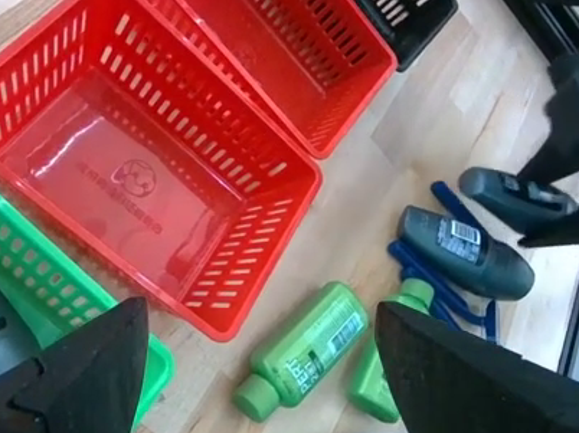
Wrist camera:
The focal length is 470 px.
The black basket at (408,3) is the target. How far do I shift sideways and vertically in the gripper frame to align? Shift 14.1 centimeters to the right and 10.6 centimeters up.
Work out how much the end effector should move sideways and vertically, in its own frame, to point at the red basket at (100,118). The sideways and vertical offset from the gripper's axis to the red basket at (100,118) is 7.9 centimeters to the left and 2.9 centimeters up.
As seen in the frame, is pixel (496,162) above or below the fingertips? Pixel (496,162) appears above the fingertips in the frame.
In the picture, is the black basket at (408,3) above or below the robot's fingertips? The black basket at (408,3) appears above the robot's fingertips in the picture.
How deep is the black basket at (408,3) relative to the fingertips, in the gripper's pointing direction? 32.3 centimeters ahead.
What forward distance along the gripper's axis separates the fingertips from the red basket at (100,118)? Approx. 17.2 centimeters.
